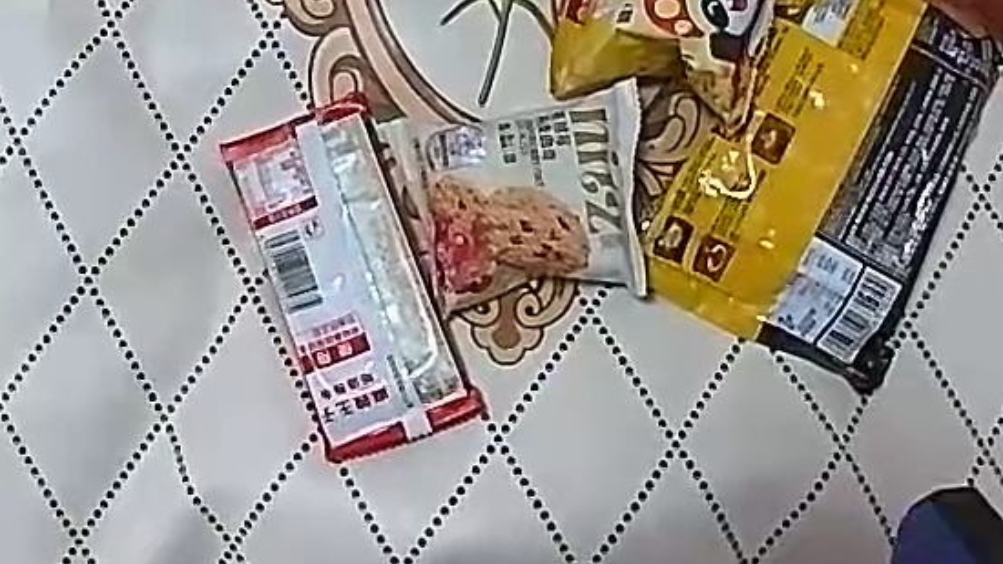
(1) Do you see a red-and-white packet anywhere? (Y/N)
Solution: Y
